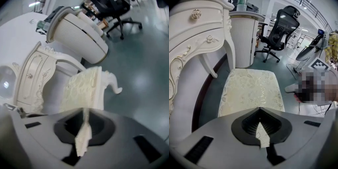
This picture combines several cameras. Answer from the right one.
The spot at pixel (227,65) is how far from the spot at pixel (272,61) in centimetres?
100.1
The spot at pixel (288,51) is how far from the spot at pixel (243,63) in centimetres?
250.8
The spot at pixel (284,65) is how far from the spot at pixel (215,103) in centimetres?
158.2
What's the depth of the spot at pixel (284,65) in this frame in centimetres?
110.0
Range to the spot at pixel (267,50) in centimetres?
112.0
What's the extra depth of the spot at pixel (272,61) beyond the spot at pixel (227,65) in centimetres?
23.6
